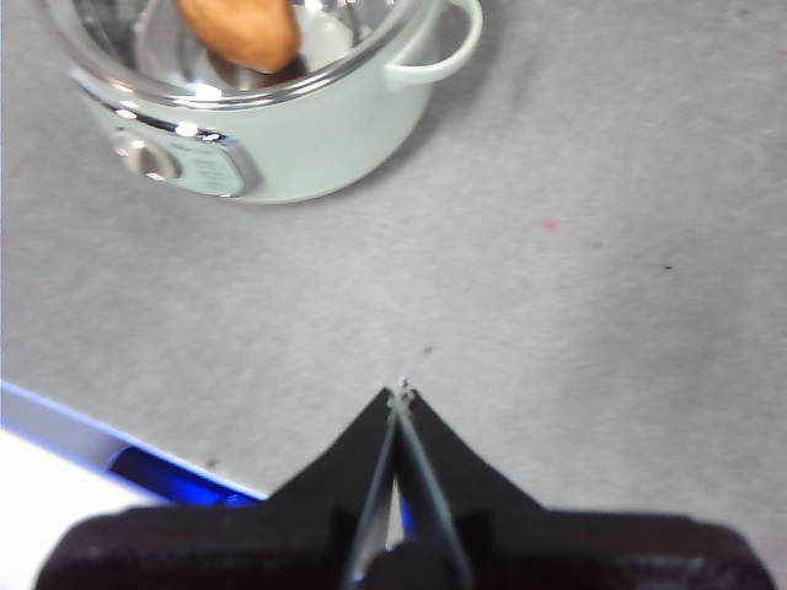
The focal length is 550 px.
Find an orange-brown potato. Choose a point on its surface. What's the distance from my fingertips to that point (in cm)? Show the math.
Where the fingertips would meet: pixel (402, 400), depth ≈ 13.4 cm
Orange-brown potato: pixel (255, 33), depth ≈ 34.7 cm
Forward = object depth − fingertip depth = 34.7 − 13.4 = 21.3 cm
Right of the fingertips ≈ -9.2 cm
Down from the fingertips ≈ -18.8 cm
Distance = √(forward² + right² + down²) = √(21.3² + (-9.2)² + (-18.8)²) = 29.9 cm
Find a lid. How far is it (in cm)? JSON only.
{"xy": [138, 46], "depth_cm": 39.6}
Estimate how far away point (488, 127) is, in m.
0.441
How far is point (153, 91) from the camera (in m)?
0.294
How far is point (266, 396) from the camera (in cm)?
38.3
